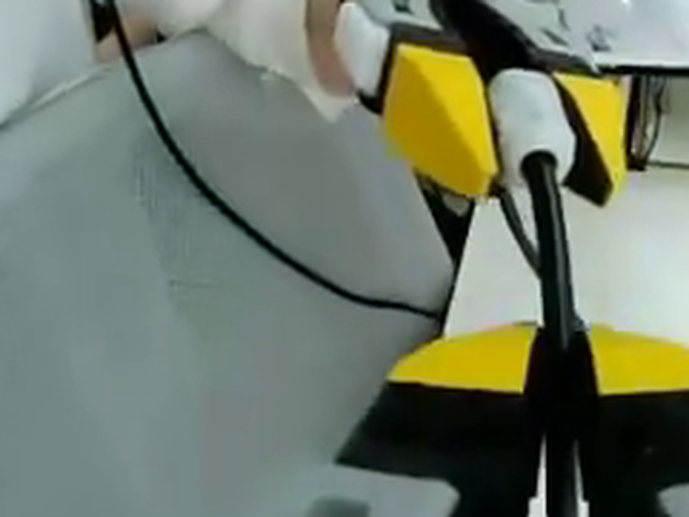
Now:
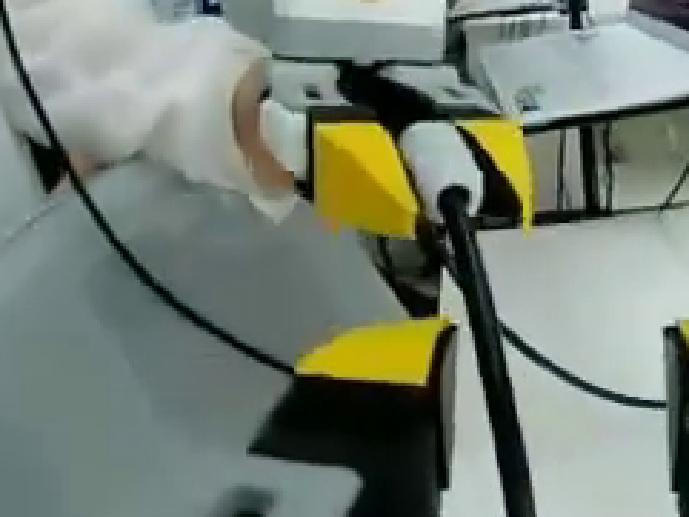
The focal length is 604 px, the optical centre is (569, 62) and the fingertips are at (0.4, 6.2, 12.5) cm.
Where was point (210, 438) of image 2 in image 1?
[232, 348]
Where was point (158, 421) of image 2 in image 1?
[172, 316]
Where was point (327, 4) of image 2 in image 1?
out of view
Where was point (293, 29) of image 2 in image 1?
out of view
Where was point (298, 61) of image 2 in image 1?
out of view
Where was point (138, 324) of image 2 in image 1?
[170, 210]
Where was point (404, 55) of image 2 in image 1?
out of view
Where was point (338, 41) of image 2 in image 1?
out of view
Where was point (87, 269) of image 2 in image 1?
[125, 145]
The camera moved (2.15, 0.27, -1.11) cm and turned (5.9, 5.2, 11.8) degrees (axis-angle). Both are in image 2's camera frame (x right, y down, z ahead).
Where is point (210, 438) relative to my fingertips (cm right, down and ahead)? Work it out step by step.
Same point in image 1: (232, 348)
Lens distortion: too large to triangulate
Depth ≈ 21.0 cm
Right of the camera ≈ -17.3 cm
Down from the camera ≈ 18.2 cm
Offset = (right, down, depth) - fingertips = (-17.3, 18.2, 21.0) - (0.4, 6.2, 12.5) = (-17.7, 12.0, 8.5) cm
Between the fingers? no
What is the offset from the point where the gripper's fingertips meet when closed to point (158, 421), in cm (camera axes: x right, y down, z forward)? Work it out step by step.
Same point in image 1: (172, 316)
Lens distortion: too large to triangulate
Depth ≈ 18.9 cm
Right of the camera ≈ -18.6 cm
Down from the camera ≈ 16.3 cm
Offset = (right, down, depth) - fingertips = (-18.6, 16.3, 18.9) - (0.4, 6.2, 12.5) = (-19.0, 10.1, 6.4) cm
Between the fingers? no
